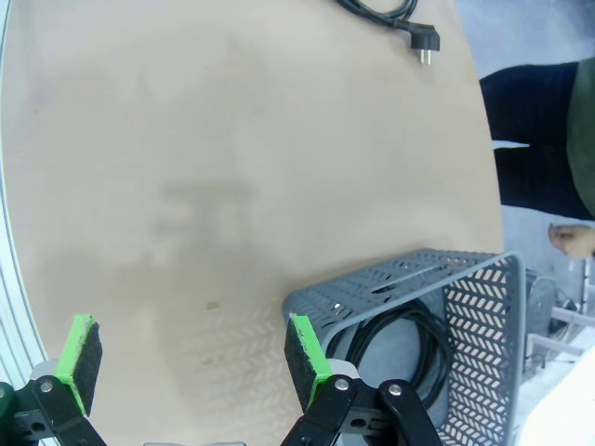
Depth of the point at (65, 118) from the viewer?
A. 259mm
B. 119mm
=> A.
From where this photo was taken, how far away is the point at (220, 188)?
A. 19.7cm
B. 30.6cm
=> B.
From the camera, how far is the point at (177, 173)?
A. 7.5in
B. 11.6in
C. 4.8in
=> B.
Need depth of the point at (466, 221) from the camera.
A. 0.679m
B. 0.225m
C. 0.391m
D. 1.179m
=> C.
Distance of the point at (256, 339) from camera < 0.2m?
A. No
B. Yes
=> A.
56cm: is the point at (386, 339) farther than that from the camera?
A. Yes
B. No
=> B.
